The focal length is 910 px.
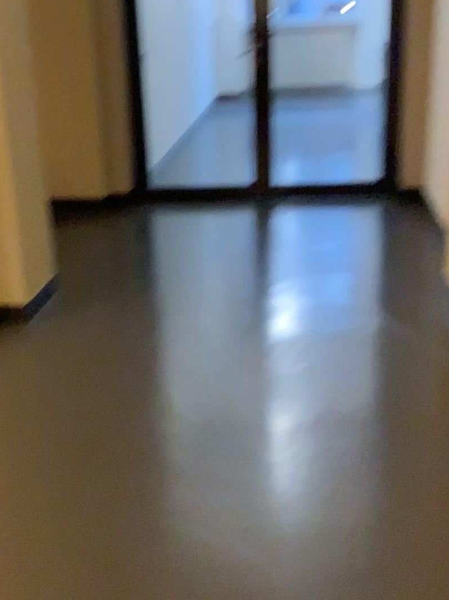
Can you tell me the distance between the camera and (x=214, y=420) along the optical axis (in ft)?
10.4

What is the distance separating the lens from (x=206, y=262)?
460 cm

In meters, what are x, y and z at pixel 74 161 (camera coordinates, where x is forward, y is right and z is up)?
(4.42, -0.73, 0.67)

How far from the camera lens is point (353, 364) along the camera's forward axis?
353 centimetres

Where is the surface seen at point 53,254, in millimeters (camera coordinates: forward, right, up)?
(4782, -906, 240)

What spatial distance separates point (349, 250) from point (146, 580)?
282 cm

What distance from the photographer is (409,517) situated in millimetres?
2492

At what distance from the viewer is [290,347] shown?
3.69 metres

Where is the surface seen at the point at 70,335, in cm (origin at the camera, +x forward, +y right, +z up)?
(398, -68, -15)

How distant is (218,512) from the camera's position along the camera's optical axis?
256 centimetres

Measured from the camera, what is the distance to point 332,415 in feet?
10.3

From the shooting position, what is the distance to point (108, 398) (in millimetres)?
3374

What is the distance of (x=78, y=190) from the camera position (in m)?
4.47
